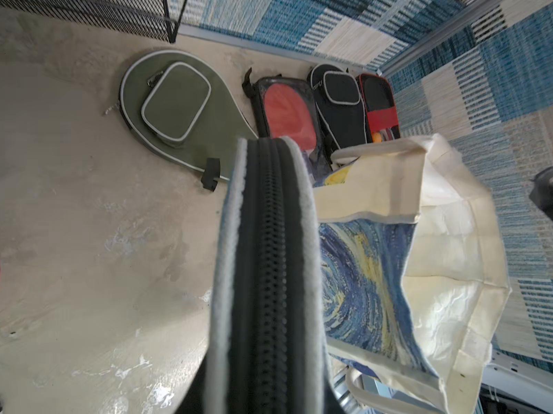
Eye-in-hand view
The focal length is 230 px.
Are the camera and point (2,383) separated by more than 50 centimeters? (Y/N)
N.
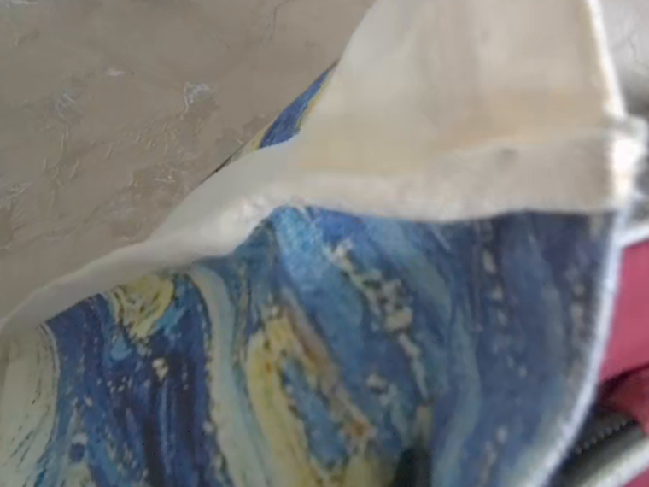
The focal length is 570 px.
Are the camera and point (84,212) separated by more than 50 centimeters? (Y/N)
N.
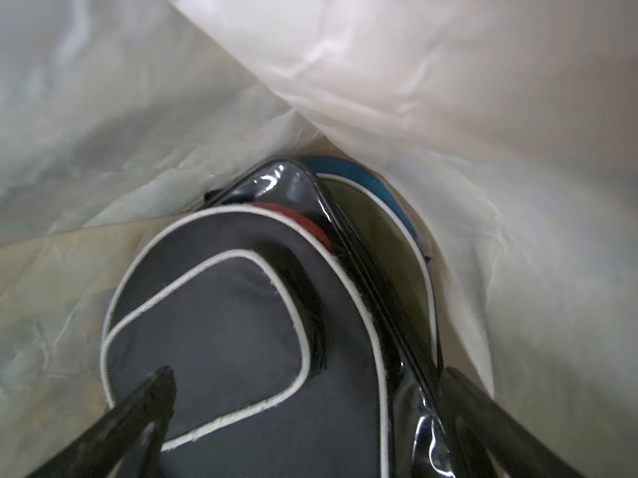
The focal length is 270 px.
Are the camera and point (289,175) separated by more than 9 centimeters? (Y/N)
Y.
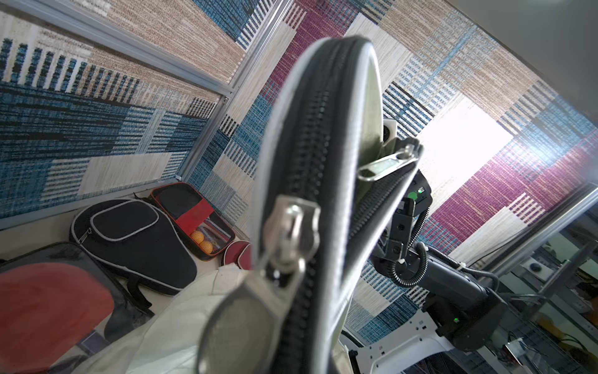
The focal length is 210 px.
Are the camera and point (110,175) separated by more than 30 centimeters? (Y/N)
Y.
